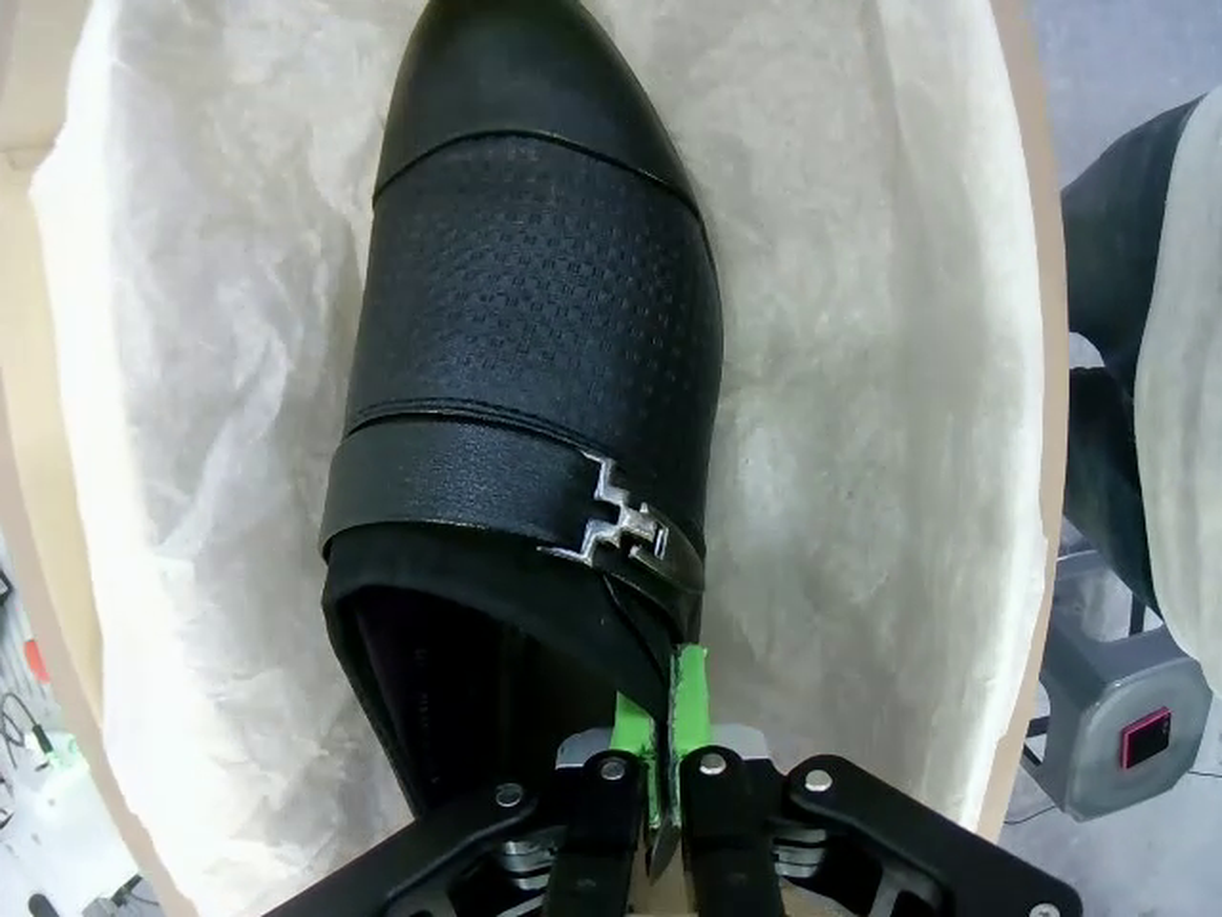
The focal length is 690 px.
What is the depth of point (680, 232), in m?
0.150
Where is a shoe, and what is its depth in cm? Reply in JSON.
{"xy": [516, 514], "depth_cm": 11.5}
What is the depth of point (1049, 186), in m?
0.194
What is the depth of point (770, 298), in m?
0.229
